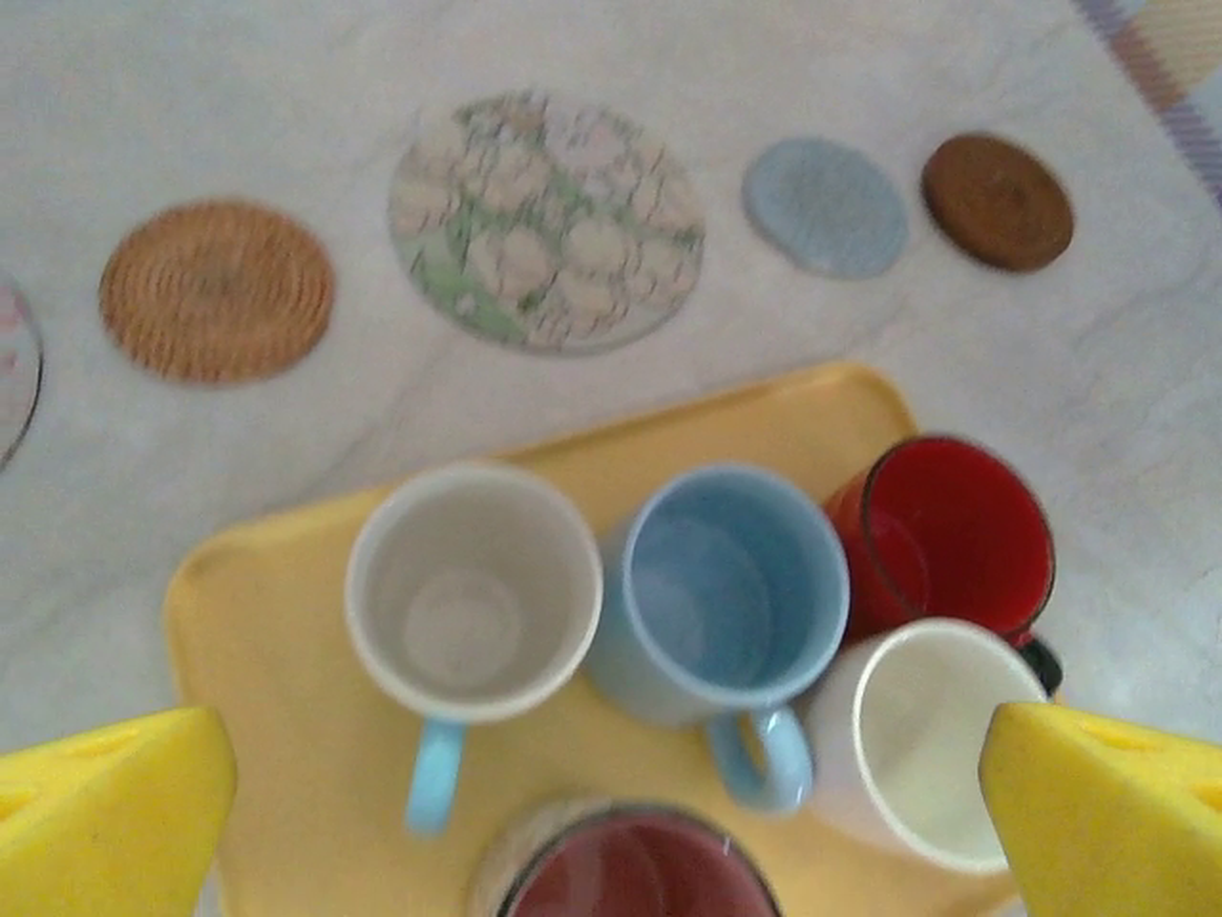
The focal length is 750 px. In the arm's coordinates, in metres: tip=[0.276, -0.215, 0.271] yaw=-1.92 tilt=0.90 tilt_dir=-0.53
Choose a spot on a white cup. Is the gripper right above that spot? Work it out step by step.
White cup: pixel (902, 707)
Going straight down, the gripper lands at: (470, 784)
Gap right in the picture ~ 0.186 m
Gap up in the picture ~ 0.030 m
Picture right, in the arm's axes = (cos(yaw), sin(yaw)) = (cos(-1.92), sin(-1.92)) = (-0.342, -0.940)
Picture up, in the arm's axes = (-sin(yaw), cos(yaw)) = (0.940, -0.342)
Move = gap right * picture right + gap up * picture up = 0.186 * (-0.342, -0.940) + 0.030 * (0.940, -0.342) = (-0.035, -0.185) m
Target = tip + move = (0.276, -0.215) + (-0.035, -0.185) = (0.241, -0.400) m
Length of the move = sqrt((-0.035)**2 + (-0.185)**2) = 0.188 m
Lined up (within 0.02 m)? 0.188 >= 0.02, so no
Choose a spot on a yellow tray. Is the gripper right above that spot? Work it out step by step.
Yellow tray: pixel (316, 845)
Going straight down, the gripper lands at: (470, 784)
Gap right in the picture ~ -0.059 m
Gap up in the picture ~ -0.022 m
Picture right, in the arm's axes = (cos(yaw), sin(yaw)) = (cos(-1.92), sin(-1.92)) = (-0.342, -0.940)
Picture up, in the arm's axes = (-sin(yaw), cos(yaw)) = (0.940, -0.342)
Move = gap right * picture right + gap up * picture up = -0.059 * (-0.342, -0.940) + (-0.022) * (0.940, -0.342) = (-0.001, 0.063) m
Target = tip + move = (0.276, -0.215) + (-0.001, 0.063) = (0.275, -0.152) m
Length of the move = sqrt((-0.001)**2 + 0.063**2) = 0.063 m
Lined up (within 0.02 m)? 0.063 >= 0.02, so no
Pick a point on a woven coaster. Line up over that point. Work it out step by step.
Woven coaster: pixel (218, 291)
Going straight down, the gripper lands at: (470, 784)
Gap right in the picture ~ -0.138 m
Gap up in the picture ~ 0.224 m
Picture right, in the arm's axes = (cos(yaw), sin(yaw)) = (cos(-1.92), sin(-1.92)) = (-0.342, -0.940)
Picture up, in the arm's axes = (-sin(yaw), cos(yaw)) = (0.940, -0.342)
Move = gap right * picture right + gap up * picture up = -0.138 * (-0.342, -0.940) + 0.224 * (0.940, -0.342) = (0.258, 0.053) m
Target = tip + move = (0.276, -0.215) + (0.258, 0.053) = (0.534, -0.162) m
Length of the move = sqrt(0.258**2 + 0.053**2) = 0.263 m
Lined up before moving (within 0.02 m)? 0.263 >= 0.02, so no
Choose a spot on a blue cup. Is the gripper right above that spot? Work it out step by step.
Blue cup: pixel (728, 574)
Going straight down, the gripper lands at: (470, 784)
Gap right in the picture ~ 0.117 m
Gap up in the picture ~ 0.094 m
Picture right, in the arm's axes = (cos(yaw), sin(yaw)) = (cos(-1.92), sin(-1.92)) = (-0.342, -0.940)
Picture up, in the arm's axes = (-sin(yaw), cos(yaw)) = (0.940, -0.342)
Move = gap right * picture right + gap up * picture up = 0.117 * (-0.342, -0.940) + 0.094 * (0.940, -0.342) = (0.048, -0.142) m
Target = tip + move = (0.276, -0.215) + (0.048, -0.142) = (0.324, -0.357) m
Length of the move = sqrt(0.048**2 + (-0.142)**2) = 0.150 m
Lined up (within 0.02 m)? 0.150 >= 0.02, so no
